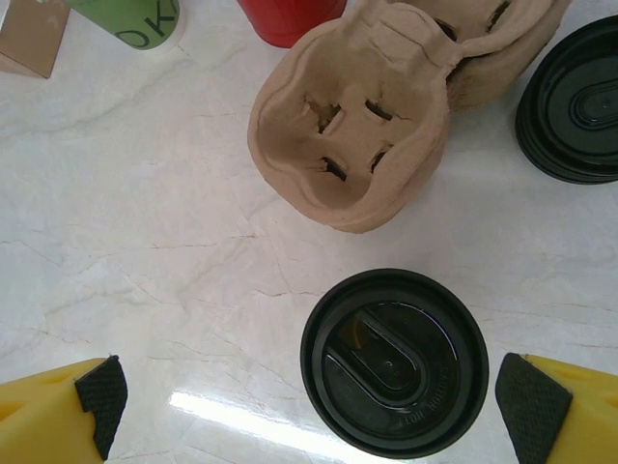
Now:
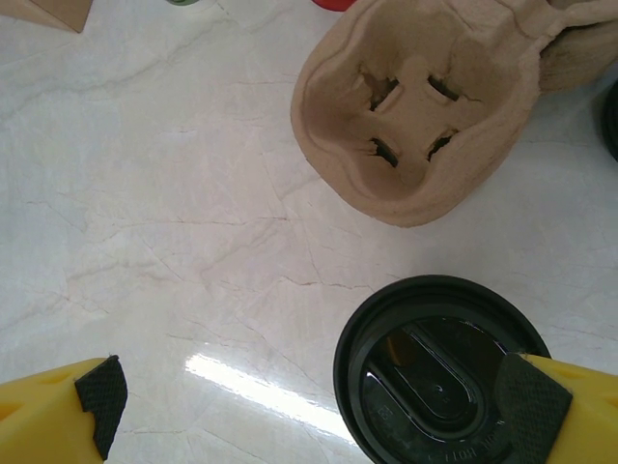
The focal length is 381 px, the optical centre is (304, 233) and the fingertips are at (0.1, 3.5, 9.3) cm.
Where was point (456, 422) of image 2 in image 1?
[405, 391]
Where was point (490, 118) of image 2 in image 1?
[415, 132]
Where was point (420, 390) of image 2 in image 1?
[374, 367]
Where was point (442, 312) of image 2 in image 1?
[387, 297]
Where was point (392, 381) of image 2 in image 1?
[349, 362]
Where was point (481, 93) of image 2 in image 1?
[409, 112]
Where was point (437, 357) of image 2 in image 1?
[386, 337]
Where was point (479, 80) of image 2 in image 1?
[405, 102]
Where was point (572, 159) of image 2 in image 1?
[497, 163]
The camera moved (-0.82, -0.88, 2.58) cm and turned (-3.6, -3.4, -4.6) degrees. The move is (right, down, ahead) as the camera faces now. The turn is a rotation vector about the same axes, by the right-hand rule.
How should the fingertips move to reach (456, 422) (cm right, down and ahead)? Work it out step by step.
In image 1: (405, 391)
Lens distortion: small
Without the rotation = (405, 391) rotated by (3.6, 3.4, 4.6) degrees = (415, 374)
Shift in y = 374 − 422 = -48 px
Pixels from centre = 374 − 233 = 141 px
Depth = (focal length × move down − pixels from centre × move ahead) / shift = (381 × (-0.88) − 141 × 2.58) / (-48) = (-335.28 − 363.78) / (-48) = -699.06 / (-48) = 14.6 cm
Right of the camera ≈ 5.9 cm
Down from the camera ≈ 7.4 cm
Offset = (right, down, depth) − fingertips = (5.9, 7.4, 14.6) − (0.1, 3.5, 9.3) = (5.8, 3.9, 5.3) cm
Between the fingers? no
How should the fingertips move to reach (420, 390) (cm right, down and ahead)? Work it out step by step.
In image 1: (374, 367)
Lens distortion: small
Without the rotation = (374, 367) rotated by (3.6, 3.4, 4.6) degrees = (386, 348)
Shift in y = 348 − 390 = -42 px
Pixels from centre = 348 − 233 = 115 px
Depth = (focal length × move down − pixels from centre × move ahead) / shift = (381 × (-0.88) − 115 × 2.58) / (-42) = (-335.28 − 296.7) / (-42) = -631.98 / (-42) = 15.0 cm
Right of the camera = (x − centre x) × depth / focal length = (420 − 304) × 15.0 / 381 = 4.6 cm
Down from the camera = (y − centre y) × depth / focal length = (390 − 233) × 15.0 / 381 = 6.2 cm
Offset = (right, down, depth) − fingertips = (4.6, 6.2, 15.0) − (0.1, 3.5, 9.3) = (4.5, 2.7, 5.7) cm
Between the fingers? no
